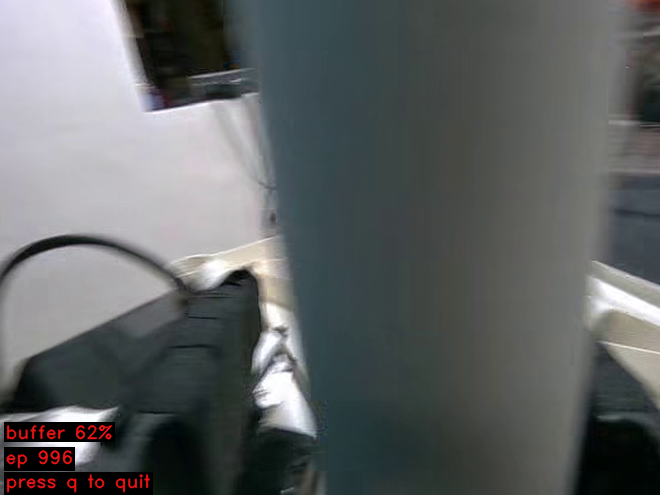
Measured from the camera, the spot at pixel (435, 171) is 41 mm away.
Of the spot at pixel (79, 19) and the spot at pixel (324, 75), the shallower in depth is the spot at pixel (324, 75).
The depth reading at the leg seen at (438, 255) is 44 mm.
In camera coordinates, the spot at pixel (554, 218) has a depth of 43 mm.
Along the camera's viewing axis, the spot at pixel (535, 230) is 43 mm out.
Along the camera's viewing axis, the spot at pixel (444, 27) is 37 mm out.
